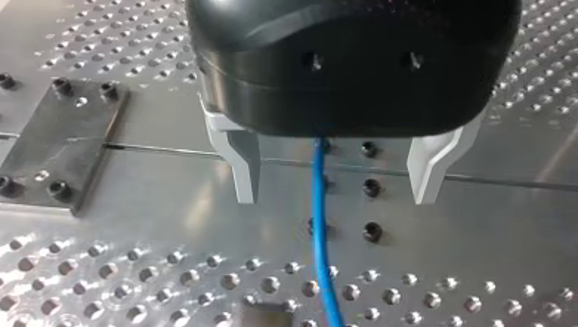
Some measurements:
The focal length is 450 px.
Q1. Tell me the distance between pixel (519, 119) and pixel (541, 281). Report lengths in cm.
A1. 12.2

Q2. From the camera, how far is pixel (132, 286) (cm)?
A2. 22.1

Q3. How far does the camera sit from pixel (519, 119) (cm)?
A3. 30.4

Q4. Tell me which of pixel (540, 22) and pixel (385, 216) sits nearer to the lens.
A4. pixel (385, 216)

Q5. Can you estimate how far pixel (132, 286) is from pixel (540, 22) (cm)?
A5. 37.5

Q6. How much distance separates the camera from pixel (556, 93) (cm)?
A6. 32.2

